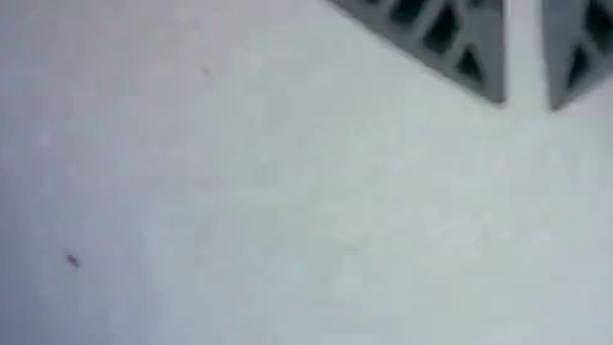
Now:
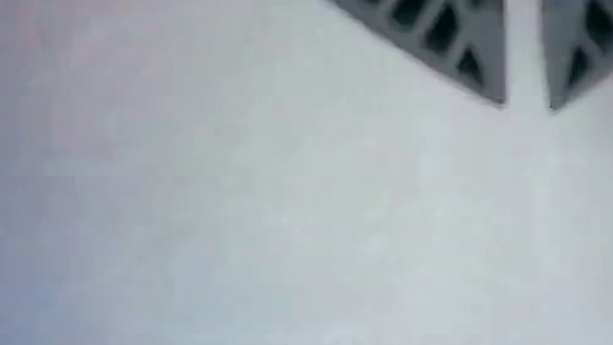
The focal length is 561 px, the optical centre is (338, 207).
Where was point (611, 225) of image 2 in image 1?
[540, 196]
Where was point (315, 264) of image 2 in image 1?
[250, 265]
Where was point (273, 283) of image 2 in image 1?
[209, 289]
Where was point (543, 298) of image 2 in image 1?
[479, 274]
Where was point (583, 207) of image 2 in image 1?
[512, 180]
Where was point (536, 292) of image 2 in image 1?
[472, 269]
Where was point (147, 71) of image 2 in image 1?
[64, 87]
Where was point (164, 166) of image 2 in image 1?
[88, 182]
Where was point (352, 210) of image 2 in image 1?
[284, 208]
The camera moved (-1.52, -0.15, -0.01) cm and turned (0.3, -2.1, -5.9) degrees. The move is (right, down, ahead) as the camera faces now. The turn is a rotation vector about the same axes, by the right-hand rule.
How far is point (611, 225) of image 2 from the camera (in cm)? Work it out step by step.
Same point in image 1: (540, 196)
Lens distortion: small
Without the rotation = (540, 196) rotated by (-0.3, 2.1, 5.9) degrees = (563, 221)
Parallax in x = 563 − 611 = -48 px
Pixels from centre = 563 − 338 = 225 px
Depth = (focal length × move right − pixels from centre × move ahead) ÷ parallax = (561 × (-1.52) − 225 × (-0.01)) ÷ (-48) = (-852.72 − (-2.25)) ÷ (-48) = -850.47 ÷ (-48) = 17.7 cm
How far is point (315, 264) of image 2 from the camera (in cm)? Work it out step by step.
Same point in image 1: (250, 265)
Lens distortion: small
Without the rotation = (250, 265) rotated by (-0.3, 2.1, 5.9) degrees = (265, 259)
Parallax in x = 265 − 315 = -50 px
Pixels from centre = 265 − 338 = -73 px
Depth = (focal length × move right − pixels from centre × move ahead) ÷ parallax = (561 × (-1.52) − (-73) × (-0.01)) ÷ (-50) = (-852.72 − 0.73) ÷ (-50) = -853.45 ÷ (-50) = 17.1 cm
